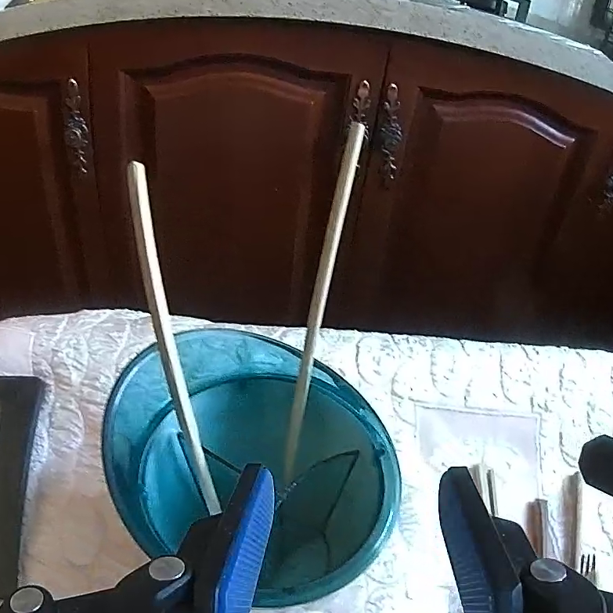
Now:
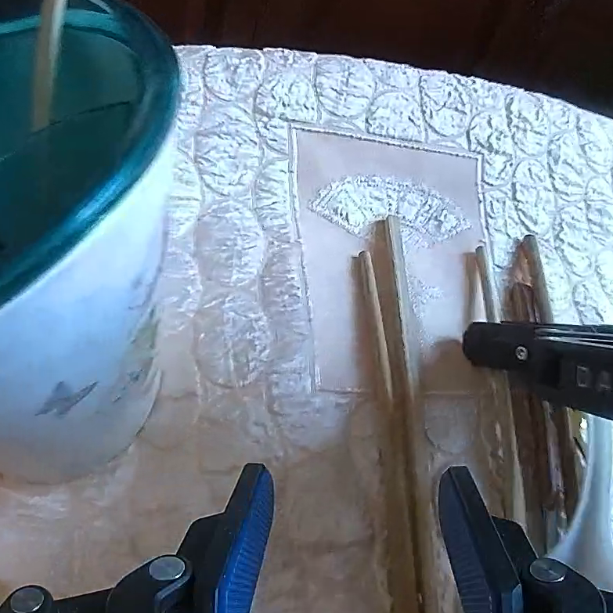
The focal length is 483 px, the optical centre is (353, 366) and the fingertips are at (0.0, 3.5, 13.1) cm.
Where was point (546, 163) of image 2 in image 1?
[585, 412]
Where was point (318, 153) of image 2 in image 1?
[433, 423]
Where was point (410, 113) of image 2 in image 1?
[493, 389]
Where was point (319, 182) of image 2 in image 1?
[433, 443]
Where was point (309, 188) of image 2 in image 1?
[427, 448]
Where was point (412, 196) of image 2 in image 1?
[492, 450]
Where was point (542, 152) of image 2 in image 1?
[583, 404]
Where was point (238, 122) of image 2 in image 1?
[381, 401]
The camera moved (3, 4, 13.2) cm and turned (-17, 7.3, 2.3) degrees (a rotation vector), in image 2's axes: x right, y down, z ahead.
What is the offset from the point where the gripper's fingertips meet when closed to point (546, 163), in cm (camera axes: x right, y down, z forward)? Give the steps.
In image 1: (585, 412)
Lens distortion: too large to triangulate
Depth ≈ 25.4 cm
Right of the camera ≈ 11.5 cm
Down from the camera ≈ -12.1 cm
Offset = (right, down, depth) − fingertips = (11.5, -12.1, 25.4) − (0.0, 3.5, 13.1) = (11.5, -15.6, 12.3) cm
Would closing now pinch that exact spot? no
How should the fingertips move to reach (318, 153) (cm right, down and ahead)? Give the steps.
In image 1: (433, 423)
Lens distortion: too large to triangulate
Depth ≈ 21.9 cm
Right of the camera ≈ -1.7 cm
Down from the camera ≈ -10.4 cm
Offset = (right, down, depth) − fingertips = (-1.7, -10.4, 21.9) − (0.0, 3.5, 13.1) = (-1.7, -13.9, 8.8) cm
Would closing now pinch that exact spot? no
